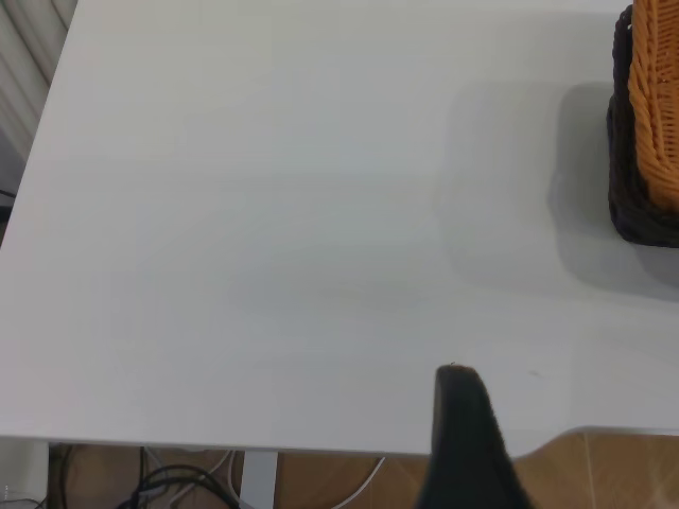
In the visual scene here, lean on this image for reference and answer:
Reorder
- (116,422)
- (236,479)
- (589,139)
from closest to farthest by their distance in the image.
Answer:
(116,422)
(589,139)
(236,479)

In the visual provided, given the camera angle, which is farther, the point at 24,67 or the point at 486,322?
the point at 24,67

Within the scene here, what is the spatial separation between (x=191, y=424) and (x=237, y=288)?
107 millimetres

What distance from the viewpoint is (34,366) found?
0.478 metres

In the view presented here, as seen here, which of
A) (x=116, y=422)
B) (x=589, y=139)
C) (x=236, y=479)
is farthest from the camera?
(x=236, y=479)

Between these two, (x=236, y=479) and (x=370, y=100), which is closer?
(x=370, y=100)

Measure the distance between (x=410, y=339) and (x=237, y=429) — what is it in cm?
14.1

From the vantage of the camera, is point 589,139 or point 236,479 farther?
point 236,479

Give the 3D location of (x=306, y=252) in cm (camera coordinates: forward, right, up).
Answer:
(51.7, -3.2, 0.7)

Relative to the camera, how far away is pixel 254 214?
1.743ft

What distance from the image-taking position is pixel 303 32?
2.006 ft

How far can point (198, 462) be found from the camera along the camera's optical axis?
131.6 centimetres

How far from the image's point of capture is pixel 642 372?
18.80 inches

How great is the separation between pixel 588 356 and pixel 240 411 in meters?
0.257

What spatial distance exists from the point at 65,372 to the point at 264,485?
0.894m

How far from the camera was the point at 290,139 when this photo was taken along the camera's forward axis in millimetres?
562

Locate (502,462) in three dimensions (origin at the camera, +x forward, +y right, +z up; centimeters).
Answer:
(9.2, 2.2, -2.8)

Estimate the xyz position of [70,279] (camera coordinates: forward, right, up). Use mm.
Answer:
(508, -214, -13)

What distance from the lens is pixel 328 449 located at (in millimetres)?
451

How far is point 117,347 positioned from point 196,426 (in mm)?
87

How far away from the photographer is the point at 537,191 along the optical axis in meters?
0.540

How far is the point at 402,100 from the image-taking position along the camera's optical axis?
57.9 centimetres

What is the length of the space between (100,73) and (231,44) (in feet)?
0.397
